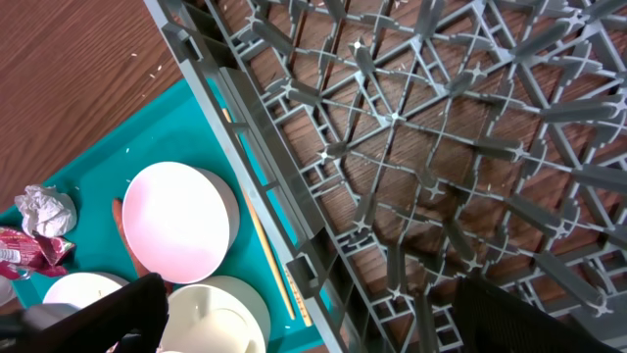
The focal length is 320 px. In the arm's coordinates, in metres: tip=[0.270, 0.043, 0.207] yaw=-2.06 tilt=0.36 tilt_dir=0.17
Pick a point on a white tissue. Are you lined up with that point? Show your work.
White tissue: pixel (46, 207)
Where the gripper would land: (362, 181)
Offset right in the image: about -0.354 m
Offset up in the image: about -0.041 m
Image right, in the arm's axes = (cos(yaw), sin(yaw)) = (cos(-2.06), sin(-2.06)) = (-0.470, -0.883)
Image up, in the arm's axes = (-sin(yaw), cos(yaw)) = (0.883, -0.470)
Move = offset right * image right + offset up * image up = -0.354 * (-0.470, -0.883) + (-0.041) * (0.883, -0.470) = (0.130, 0.332) m
New position = tip + move = (0.270, 0.043) + (0.130, 0.332) = (0.400, 0.375) m
Distance to move = sqrt(0.130^2 + 0.332^2) = 0.357 m
Lined up (within 0.02 m)? 0.357 >= 0.02, so no
